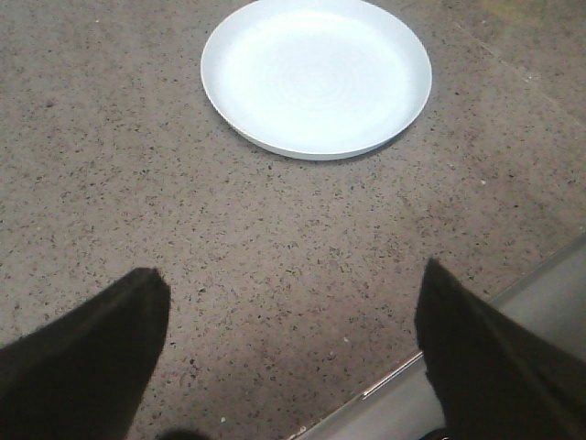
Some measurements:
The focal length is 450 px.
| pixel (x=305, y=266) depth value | 28.8 centimeters. |
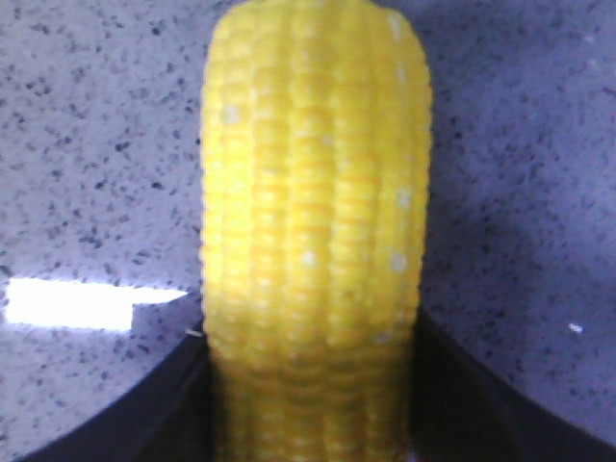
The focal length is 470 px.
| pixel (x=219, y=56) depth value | 9.1 centimeters. |
